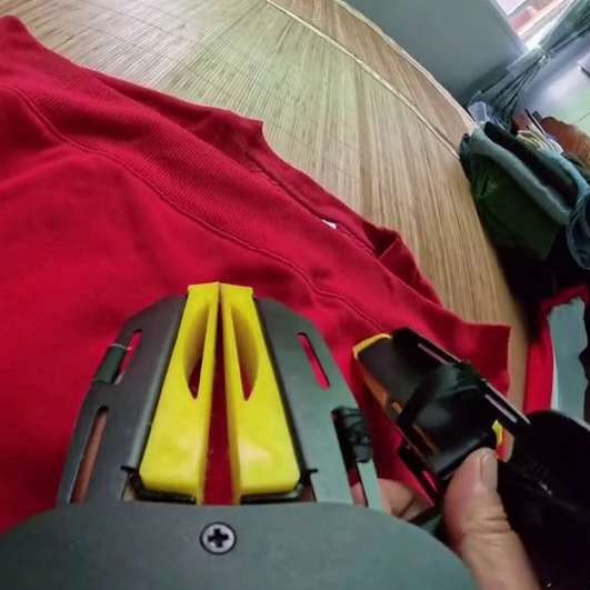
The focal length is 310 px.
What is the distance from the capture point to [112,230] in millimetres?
153

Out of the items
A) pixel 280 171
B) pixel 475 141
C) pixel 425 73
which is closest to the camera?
pixel 280 171

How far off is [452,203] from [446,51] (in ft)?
6.292

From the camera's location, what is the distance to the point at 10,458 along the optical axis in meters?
0.083

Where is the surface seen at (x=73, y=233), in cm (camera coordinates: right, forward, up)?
(-11.6, 13.7, 3.4)

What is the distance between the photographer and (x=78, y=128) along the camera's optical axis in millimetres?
156

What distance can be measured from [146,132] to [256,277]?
13.3cm

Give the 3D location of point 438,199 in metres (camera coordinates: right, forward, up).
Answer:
(0.289, 0.586, 0.182)

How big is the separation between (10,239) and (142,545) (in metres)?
0.156

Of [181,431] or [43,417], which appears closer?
[181,431]

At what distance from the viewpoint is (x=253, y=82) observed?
0.350 metres

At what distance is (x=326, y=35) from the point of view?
0.621 metres

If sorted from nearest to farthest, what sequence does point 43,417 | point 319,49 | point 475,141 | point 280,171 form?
point 43,417
point 280,171
point 319,49
point 475,141

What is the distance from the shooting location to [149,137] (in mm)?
194

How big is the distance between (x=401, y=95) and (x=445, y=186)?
0.312 metres

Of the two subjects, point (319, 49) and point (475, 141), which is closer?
point (319, 49)

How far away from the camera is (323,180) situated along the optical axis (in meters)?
0.358

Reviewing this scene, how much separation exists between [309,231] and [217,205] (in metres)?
0.086

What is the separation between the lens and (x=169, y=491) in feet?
0.185

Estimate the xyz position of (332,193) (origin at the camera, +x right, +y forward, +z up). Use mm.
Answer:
(47, 358, 115)

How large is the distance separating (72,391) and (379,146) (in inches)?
21.58

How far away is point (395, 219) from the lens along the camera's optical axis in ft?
1.435

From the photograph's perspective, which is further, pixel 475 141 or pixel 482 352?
pixel 475 141
